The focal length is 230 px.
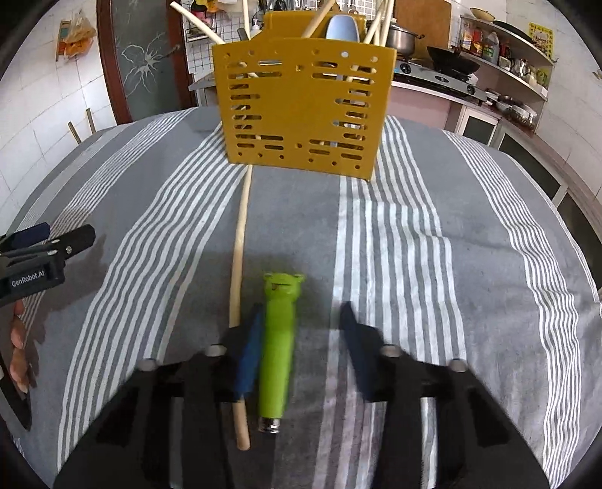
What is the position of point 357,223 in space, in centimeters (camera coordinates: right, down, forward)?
(4.1, -1.8, 16.7)

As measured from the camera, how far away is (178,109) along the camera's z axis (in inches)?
45.43

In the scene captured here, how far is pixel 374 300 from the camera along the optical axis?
0.131m

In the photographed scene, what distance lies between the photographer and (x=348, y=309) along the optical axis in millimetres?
116

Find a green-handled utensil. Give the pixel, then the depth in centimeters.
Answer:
[278, 345], 10.4 centimeters

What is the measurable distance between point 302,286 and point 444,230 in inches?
4.98

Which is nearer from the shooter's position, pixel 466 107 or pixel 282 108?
pixel 282 108

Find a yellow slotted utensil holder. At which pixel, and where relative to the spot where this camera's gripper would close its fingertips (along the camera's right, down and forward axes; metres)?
[303,107], offset (0.000, -0.155, 0.042)

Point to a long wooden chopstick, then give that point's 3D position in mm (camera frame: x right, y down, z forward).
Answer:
(238, 271), at (-39, 15, 139)

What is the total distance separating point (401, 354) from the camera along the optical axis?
74mm

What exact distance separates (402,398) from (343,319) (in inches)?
2.48

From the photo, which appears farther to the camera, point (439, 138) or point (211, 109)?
point (211, 109)

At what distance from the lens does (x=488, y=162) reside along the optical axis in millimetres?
260

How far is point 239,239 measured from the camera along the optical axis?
6.09 inches

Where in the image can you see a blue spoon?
[340,26]

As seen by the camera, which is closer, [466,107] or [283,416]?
[283,416]

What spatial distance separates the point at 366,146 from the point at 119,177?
293 mm

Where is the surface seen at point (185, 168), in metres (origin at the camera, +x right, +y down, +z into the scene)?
(-0.128, -0.087, 0.222)

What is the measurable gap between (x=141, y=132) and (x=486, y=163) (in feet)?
1.900

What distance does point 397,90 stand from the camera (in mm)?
775

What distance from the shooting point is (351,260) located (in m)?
0.148
